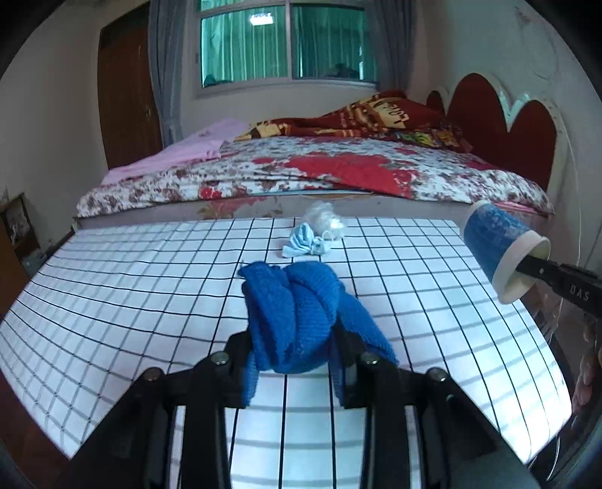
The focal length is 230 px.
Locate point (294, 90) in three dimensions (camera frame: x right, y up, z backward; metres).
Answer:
(0.004, 1.352, -1.528)

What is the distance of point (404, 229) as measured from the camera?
0.443 m

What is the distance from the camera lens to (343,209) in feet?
1.760

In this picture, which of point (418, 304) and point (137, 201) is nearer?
point (418, 304)

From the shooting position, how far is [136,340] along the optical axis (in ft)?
0.790

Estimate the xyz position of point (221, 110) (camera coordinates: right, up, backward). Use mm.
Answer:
(-619, 1242, -1603)

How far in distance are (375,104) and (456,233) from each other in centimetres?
131.0

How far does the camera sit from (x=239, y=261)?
38.0 centimetres

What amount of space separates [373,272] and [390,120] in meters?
1.193

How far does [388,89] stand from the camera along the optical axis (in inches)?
55.51

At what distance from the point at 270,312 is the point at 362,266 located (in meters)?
0.295

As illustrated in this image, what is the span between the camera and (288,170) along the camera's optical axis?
1.759 ft

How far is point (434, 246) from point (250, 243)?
35.4 cm

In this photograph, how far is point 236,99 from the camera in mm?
1562

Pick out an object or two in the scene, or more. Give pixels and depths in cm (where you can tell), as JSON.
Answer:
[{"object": "clear plastic wad", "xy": [323, 220]}, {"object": "bed", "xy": [319, 176], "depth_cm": 51.9}, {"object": "white grid-patterned table", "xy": [131, 270], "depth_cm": 36.3}, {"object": "crumpled light-blue face mask", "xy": [304, 245], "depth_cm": 38.0}, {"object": "knotted blue cloth", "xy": [297, 312], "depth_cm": 8.9}]

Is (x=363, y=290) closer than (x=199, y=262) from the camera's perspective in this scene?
Yes

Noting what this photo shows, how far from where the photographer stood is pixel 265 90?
5.006 feet

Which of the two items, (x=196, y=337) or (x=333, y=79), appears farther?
(x=333, y=79)
